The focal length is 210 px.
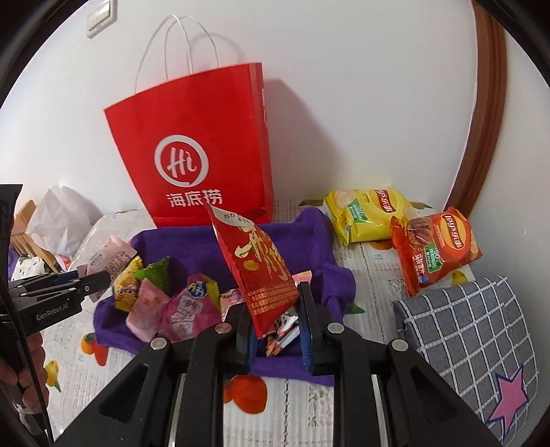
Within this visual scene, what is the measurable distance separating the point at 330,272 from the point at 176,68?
1.372 ft

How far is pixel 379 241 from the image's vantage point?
0.35 m

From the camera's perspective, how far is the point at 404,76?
9.89 inches

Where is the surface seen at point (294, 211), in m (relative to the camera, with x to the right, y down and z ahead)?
(0.027, -0.045, 0.416)

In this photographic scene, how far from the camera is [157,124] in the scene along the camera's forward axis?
216mm

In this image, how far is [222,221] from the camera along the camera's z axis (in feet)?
0.35

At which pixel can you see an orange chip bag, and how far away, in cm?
(437, 248), 26.0 cm

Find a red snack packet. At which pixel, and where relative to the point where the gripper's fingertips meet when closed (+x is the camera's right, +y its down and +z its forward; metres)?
(261, 268), offset (-0.010, -0.019, -0.024)

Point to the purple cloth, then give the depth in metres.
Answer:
(309,234), 0.322 metres

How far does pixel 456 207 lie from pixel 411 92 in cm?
31.5

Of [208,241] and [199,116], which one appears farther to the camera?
[208,241]

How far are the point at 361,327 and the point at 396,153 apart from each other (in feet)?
1.11

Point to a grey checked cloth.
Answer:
(474, 337)

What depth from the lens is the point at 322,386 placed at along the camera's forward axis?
0.19 metres

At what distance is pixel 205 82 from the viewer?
0.18m

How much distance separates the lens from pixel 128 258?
0.19 metres

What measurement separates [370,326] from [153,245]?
1.223 ft

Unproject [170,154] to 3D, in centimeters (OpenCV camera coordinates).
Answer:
(-15.1, -10.9, 24.9)

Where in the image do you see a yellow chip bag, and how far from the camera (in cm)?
(364, 213), 32.2 cm

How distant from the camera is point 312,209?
0.35 m

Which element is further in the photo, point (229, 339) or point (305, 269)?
point (305, 269)

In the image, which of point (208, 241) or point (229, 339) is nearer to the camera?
point (229, 339)
